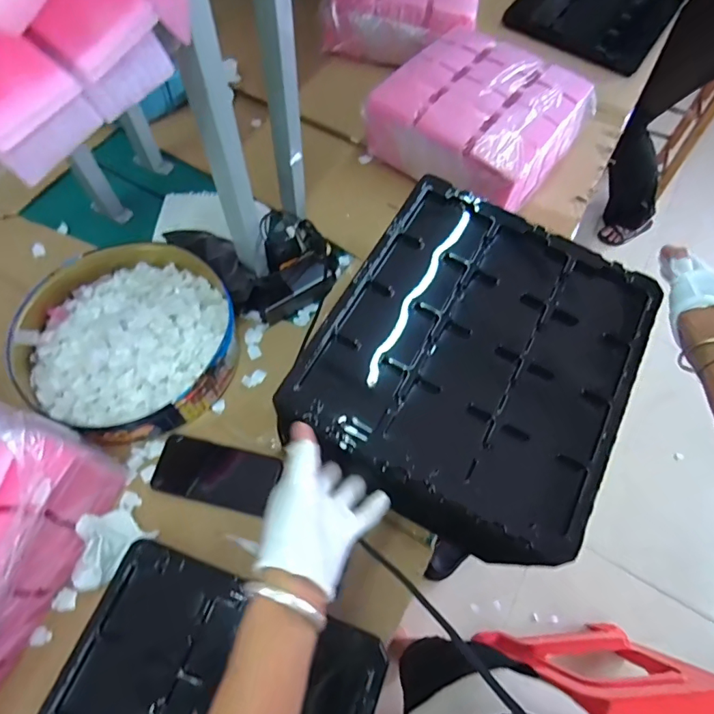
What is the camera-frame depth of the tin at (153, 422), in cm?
69.8
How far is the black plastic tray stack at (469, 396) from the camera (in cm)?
53.7
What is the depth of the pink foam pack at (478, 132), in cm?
87.3
